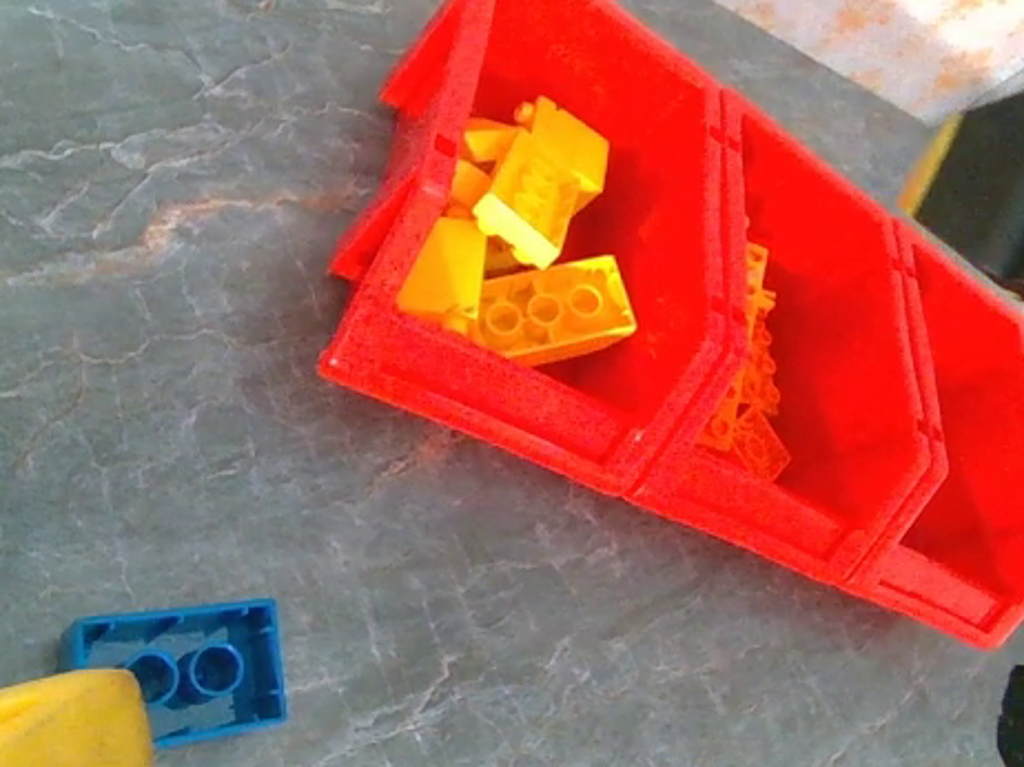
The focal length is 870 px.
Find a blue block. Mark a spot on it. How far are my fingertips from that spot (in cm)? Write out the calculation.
Where the fingertips would meet: at (567, 710), depth ~ 9.4 cm
Blue block: at (205, 663), depth ~ 21.9 cm
Forward = object depth - fingertip depth = 21.9 - 9.4 = 12.5 cm
Right of the fingertips ~ -9.0 cm
Down from the fingertips ~ 3.5 cm
Distance = sqrt(forward**2 + right**2 + down**2) = sqrt(12.5**2 + (-9.0)**2 + 3.5**2) = 15.8 cm
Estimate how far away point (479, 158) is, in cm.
33.1
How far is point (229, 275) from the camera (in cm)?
28.6
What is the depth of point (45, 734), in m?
0.080
